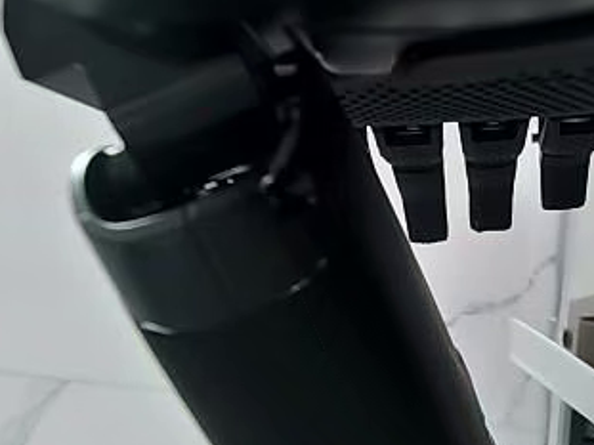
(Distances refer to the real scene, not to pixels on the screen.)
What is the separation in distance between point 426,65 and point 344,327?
3.2 cm

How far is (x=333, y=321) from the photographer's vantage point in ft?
0.224

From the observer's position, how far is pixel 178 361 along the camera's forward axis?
7.2cm

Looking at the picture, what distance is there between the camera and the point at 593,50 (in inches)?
2.33

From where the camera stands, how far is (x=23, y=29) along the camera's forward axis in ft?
0.208

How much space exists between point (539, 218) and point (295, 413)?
2.392 ft

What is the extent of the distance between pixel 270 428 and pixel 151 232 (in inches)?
1.07

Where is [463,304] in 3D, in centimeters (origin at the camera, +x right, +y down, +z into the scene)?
(21.8, 10.9, 73.6)

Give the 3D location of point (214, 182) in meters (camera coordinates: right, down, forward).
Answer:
(-0.009, -0.004, 0.066)

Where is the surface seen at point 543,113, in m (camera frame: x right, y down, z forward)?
(0.036, -0.016, 0.081)

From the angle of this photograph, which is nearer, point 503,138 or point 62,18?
point 62,18

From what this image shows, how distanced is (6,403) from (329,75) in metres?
0.843

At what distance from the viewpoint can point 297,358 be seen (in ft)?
0.224

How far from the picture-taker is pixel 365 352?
0.228 feet

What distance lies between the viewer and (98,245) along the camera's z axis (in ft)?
0.224

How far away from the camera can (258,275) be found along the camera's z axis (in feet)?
0.218

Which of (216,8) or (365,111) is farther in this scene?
(365,111)

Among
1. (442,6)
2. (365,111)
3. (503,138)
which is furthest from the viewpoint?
(503,138)

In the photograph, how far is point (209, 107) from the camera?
0.063m

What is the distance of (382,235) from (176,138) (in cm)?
2.6

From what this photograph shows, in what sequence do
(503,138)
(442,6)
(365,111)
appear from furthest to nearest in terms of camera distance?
(503,138), (365,111), (442,6)
